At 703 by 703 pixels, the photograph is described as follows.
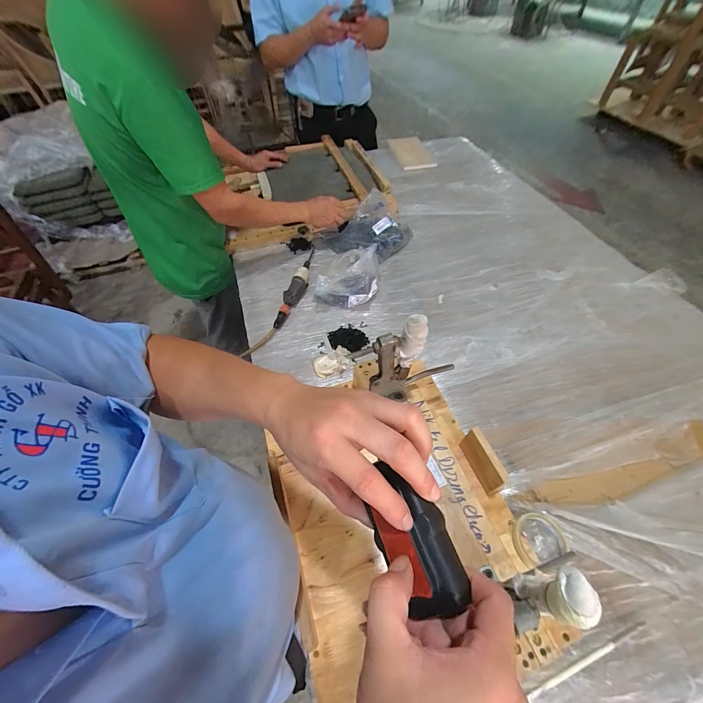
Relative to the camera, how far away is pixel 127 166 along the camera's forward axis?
68.8 centimetres

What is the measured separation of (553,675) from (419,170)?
1.526 meters

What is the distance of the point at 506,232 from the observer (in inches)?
43.09

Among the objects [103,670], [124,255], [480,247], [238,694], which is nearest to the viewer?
[103,670]

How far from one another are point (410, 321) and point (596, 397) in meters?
0.553

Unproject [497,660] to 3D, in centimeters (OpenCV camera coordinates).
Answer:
(7.8, 16.4, 16.8)

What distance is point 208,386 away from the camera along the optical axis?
1.057ft

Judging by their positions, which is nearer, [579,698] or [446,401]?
[579,698]

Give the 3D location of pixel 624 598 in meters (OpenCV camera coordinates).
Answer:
(0.436, 0.395, 0.502)

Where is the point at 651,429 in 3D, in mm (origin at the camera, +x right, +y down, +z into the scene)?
(627, 164, 658)

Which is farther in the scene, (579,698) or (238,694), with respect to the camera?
(579,698)

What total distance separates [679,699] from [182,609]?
0.685 m

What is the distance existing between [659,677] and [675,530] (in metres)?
0.217

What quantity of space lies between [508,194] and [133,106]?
4.002ft

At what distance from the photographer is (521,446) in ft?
2.133

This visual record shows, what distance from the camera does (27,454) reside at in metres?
0.183

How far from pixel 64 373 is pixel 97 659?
0.181 m

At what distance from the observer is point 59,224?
6.838 feet

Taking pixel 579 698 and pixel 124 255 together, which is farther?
pixel 124 255

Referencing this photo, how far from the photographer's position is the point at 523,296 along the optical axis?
0.896m

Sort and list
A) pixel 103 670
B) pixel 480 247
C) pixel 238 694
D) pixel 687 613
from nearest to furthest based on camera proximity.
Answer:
pixel 103 670, pixel 238 694, pixel 687 613, pixel 480 247

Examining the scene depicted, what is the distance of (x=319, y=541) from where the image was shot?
55.1 cm

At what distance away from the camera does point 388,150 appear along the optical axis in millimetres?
1443
